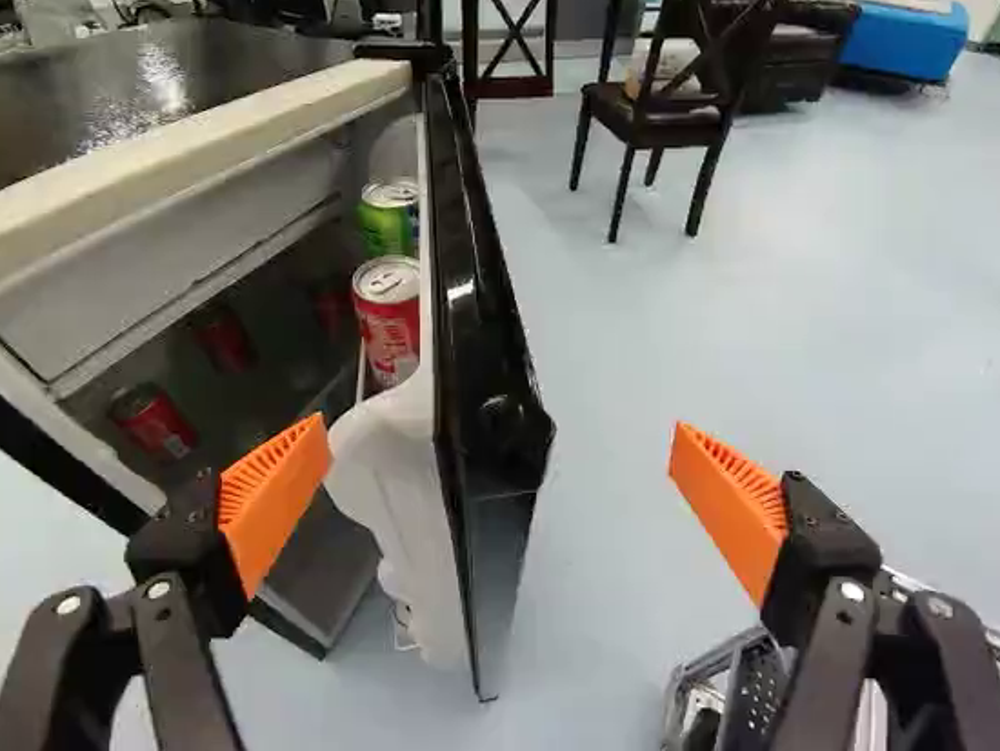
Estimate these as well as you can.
Which direction, right or left, would a robot push the green can at x=388, y=210 to get it to the fridge at x=166, y=250?
Answer: left
For the likeliest red metal can at x=146, y=413 to end up at the green can at x=388, y=210, does it shift right or left?
Answer: right
Starting from the likeliest red metal can at x=146, y=413, which way in the image do you go to reach the green can at x=388, y=210: up or down?
Answer: up
If someone slid the fridge at x=166, y=250 over to the likeliest red metal can at x=146, y=413, would it travel up or down in the frame?
Answer: down
